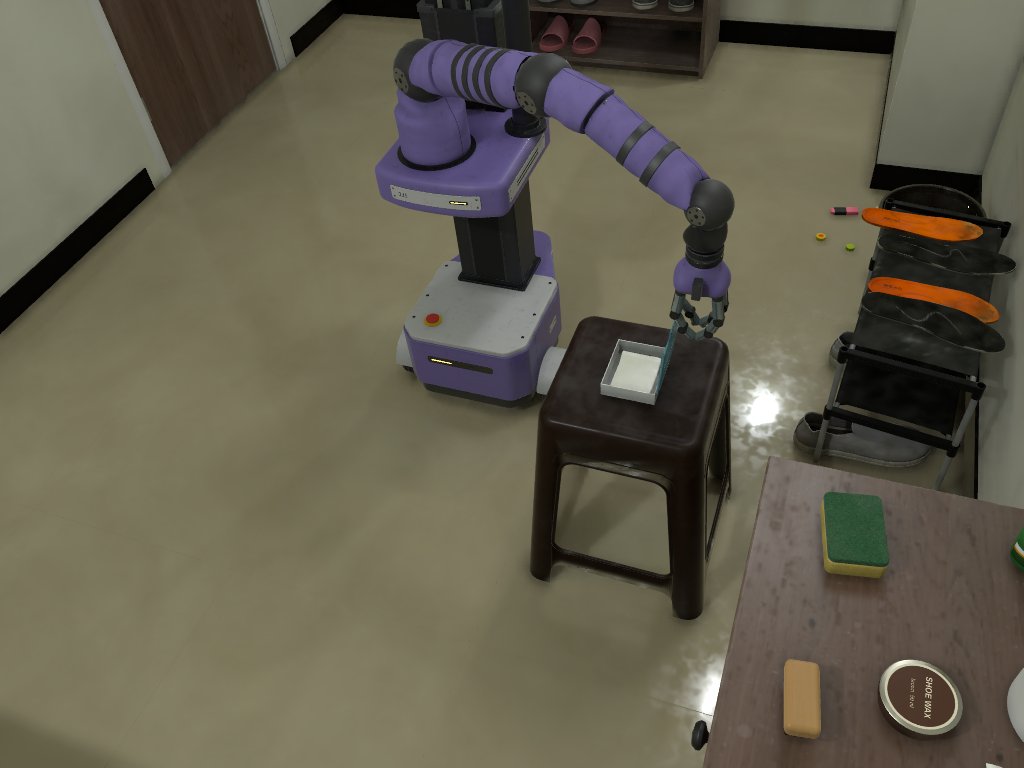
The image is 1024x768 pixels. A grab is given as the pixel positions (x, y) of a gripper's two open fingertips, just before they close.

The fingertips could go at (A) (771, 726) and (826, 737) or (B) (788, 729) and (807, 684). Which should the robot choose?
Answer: A

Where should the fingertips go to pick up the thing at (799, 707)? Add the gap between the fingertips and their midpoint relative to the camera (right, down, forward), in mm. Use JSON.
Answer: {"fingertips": [[770, 701], [826, 710]], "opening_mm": 54, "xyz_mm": [291, 328, 887]}

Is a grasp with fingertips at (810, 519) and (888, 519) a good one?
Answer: Yes

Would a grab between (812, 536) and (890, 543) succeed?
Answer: Yes

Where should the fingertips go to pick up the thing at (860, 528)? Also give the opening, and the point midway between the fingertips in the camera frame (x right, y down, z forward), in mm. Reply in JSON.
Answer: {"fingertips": [[812, 535], [890, 542]], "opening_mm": 86, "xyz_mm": [395, 180, 1016]}

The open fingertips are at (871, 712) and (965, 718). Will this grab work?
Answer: Yes

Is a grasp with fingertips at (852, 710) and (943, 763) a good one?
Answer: No

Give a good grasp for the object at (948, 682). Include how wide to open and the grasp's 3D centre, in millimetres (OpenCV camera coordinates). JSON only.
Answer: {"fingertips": [[873, 677], [960, 732]], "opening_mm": 90, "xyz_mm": [408, 323, 882]}

